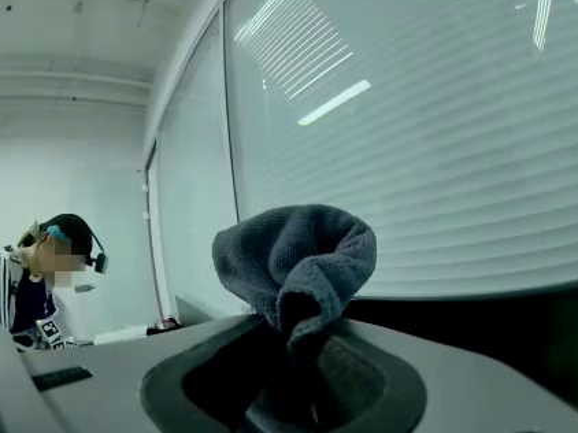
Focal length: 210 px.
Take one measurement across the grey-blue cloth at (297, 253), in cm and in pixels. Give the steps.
Real span ~ 7.2 cm
Opposite edges: (251, 305), (338, 208)
Apparent span = sqrt((338 - 251)**2 + (305 - 208)**2) = 130 px
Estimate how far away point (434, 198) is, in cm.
25.4
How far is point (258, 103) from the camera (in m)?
0.540
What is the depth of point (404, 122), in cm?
27.6
